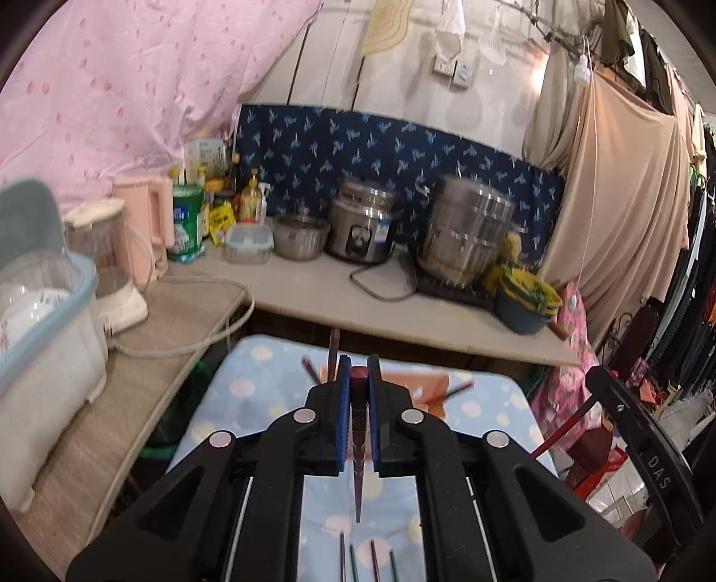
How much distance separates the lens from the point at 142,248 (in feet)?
1.52

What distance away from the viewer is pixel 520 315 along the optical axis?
0.74 metres

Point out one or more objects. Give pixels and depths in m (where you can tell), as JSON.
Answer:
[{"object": "pink perforated basket", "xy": [429, 389], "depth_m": 0.395}, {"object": "dark red tapered chopstick", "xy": [358, 475]}]

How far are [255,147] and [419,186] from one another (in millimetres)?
716

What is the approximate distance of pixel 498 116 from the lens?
0.96 m

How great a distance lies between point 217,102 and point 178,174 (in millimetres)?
309

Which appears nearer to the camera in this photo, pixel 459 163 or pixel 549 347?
pixel 549 347

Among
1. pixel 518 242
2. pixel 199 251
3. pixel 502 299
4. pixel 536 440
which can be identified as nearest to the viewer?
pixel 536 440

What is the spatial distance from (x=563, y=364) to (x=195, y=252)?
3.917ft

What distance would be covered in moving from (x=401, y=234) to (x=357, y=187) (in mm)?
403

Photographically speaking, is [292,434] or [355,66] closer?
[292,434]

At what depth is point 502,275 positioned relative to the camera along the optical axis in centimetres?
81.1

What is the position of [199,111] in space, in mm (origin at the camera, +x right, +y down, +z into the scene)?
(-554, -621, 687)

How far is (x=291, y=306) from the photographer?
64.4cm

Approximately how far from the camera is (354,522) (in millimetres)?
278

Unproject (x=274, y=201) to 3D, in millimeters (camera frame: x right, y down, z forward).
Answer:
(-381, -400, 1150)

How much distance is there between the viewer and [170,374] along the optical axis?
34.9 cm

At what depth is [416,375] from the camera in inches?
14.88
